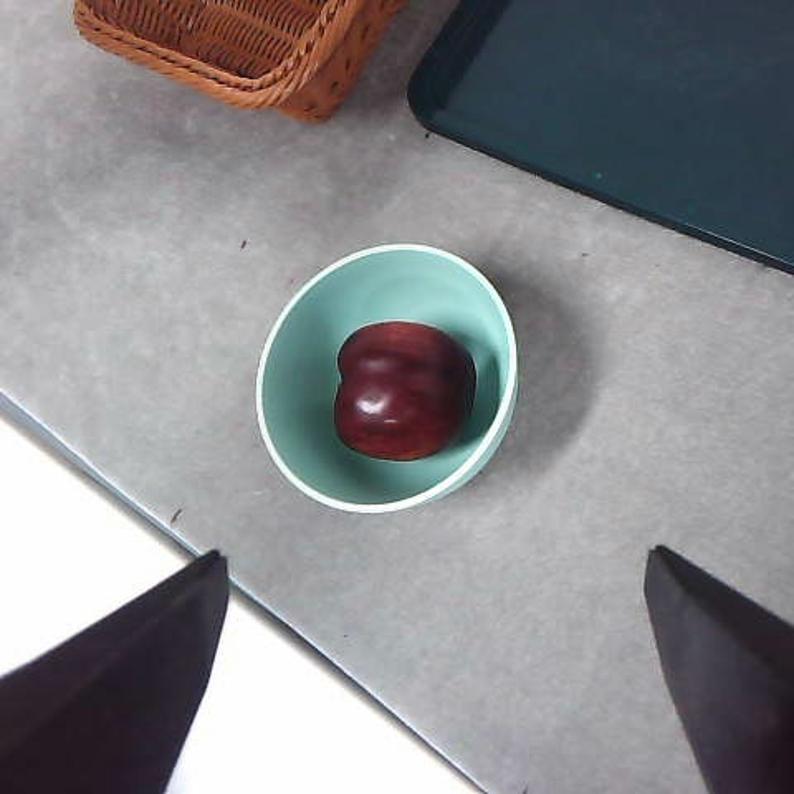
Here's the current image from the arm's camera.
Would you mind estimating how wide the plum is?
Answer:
About 6.0 centimetres
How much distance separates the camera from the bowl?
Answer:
About 34.7 centimetres
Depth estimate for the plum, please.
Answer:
About 31.2 centimetres
